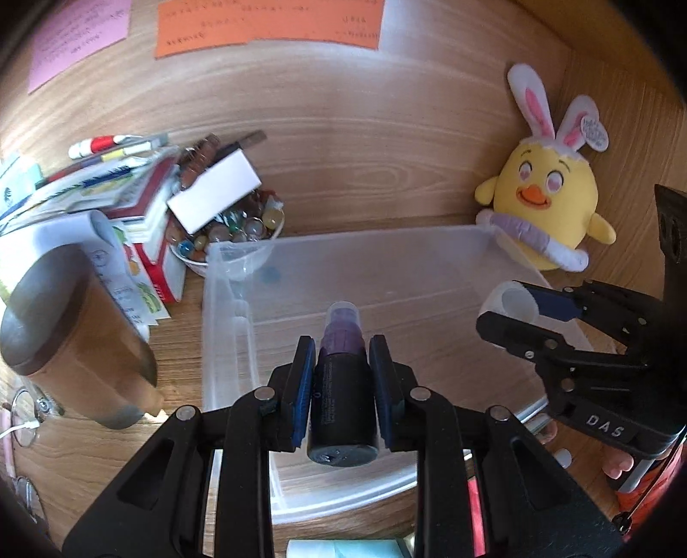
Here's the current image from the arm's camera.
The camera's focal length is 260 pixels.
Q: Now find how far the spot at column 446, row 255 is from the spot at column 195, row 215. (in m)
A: around 0.219 m
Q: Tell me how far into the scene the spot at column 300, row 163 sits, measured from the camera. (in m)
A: around 0.255 m
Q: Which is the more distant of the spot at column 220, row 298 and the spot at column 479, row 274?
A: the spot at column 479, row 274
